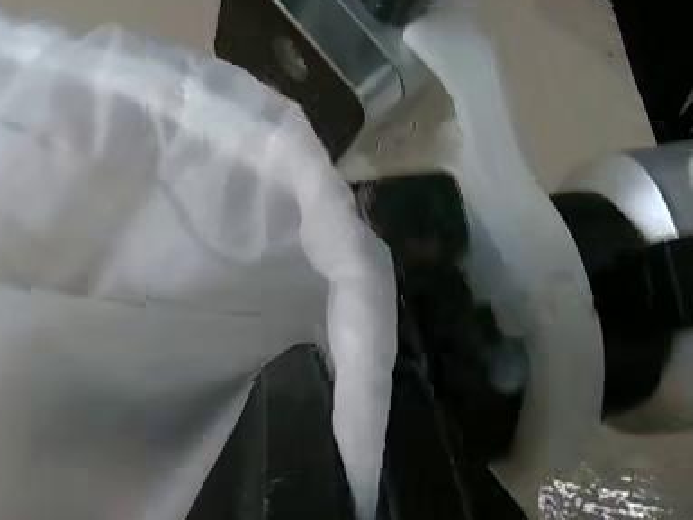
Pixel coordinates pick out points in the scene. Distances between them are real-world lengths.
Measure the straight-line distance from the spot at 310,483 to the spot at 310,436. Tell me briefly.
~0.5 cm
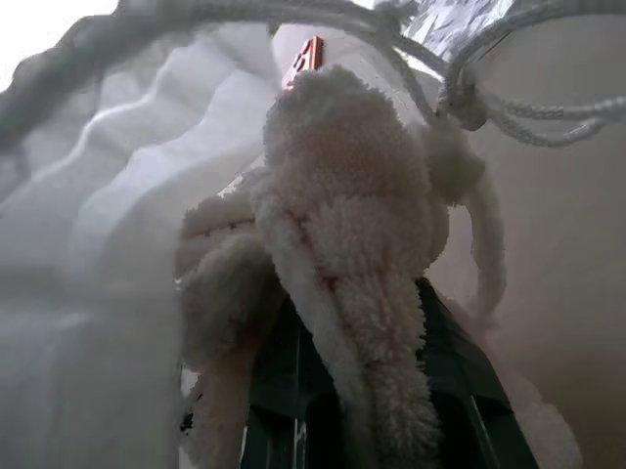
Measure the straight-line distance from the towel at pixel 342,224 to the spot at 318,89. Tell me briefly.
~2.8 cm
